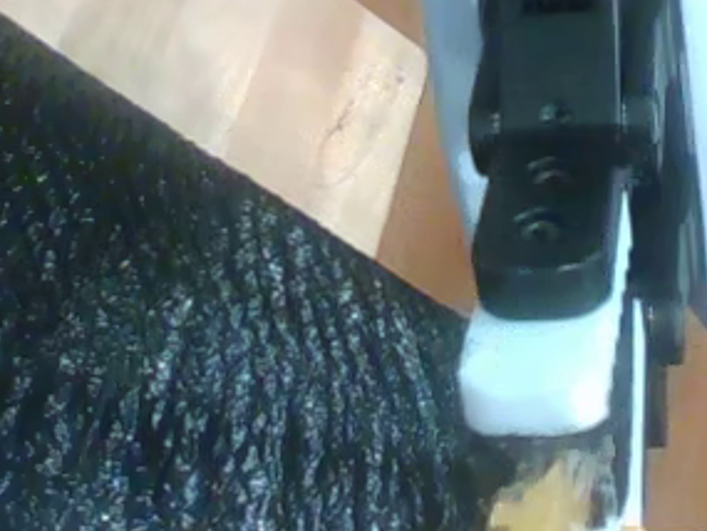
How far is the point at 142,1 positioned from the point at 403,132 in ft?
0.493

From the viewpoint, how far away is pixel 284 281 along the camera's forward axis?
54.7 centimetres

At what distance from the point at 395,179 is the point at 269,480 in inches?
9.52

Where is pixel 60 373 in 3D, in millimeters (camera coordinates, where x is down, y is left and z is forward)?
(34, 93, 486)

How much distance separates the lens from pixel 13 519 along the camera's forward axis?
468mm

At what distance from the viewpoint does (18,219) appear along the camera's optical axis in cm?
48.7

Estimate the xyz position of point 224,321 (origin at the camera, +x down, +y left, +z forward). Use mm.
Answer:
(19, 45, 527)

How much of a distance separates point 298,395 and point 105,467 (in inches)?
3.18

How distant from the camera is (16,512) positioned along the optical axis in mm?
469

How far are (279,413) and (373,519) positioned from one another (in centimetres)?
5.3

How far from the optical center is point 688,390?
211.0cm

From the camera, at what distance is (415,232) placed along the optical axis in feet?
5.833

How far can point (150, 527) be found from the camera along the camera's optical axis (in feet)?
1.620

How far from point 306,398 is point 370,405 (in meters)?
0.029

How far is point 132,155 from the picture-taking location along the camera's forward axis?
1.707 feet

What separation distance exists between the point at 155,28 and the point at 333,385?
206mm

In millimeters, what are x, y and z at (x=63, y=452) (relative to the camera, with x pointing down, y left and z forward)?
(59, 91, 481)

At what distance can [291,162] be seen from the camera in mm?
693
